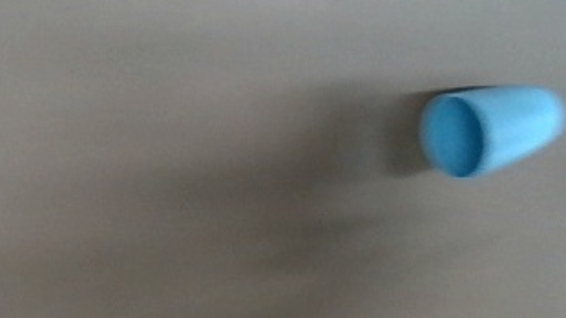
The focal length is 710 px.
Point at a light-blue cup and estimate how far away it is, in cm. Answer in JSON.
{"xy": [477, 128], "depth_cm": 63.5}
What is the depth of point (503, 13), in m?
0.657
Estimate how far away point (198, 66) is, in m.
0.567
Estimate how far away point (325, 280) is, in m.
0.683
